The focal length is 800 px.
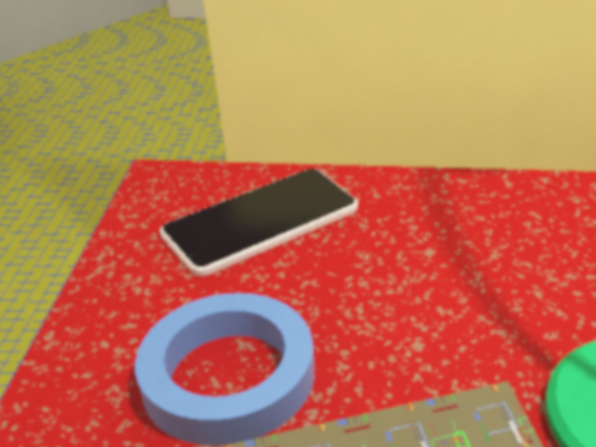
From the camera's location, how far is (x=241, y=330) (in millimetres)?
557

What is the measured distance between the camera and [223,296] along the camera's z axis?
55.9 centimetres

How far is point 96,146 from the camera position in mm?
2423

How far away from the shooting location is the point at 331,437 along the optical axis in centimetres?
44.2

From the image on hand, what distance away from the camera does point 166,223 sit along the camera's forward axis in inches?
25.98

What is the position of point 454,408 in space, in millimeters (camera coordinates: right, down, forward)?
(90, 107, 450)

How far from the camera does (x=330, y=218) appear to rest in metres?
0.655

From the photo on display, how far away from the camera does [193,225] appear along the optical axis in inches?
25.81

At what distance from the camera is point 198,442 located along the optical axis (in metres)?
0.487

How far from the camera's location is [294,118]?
3.617ft
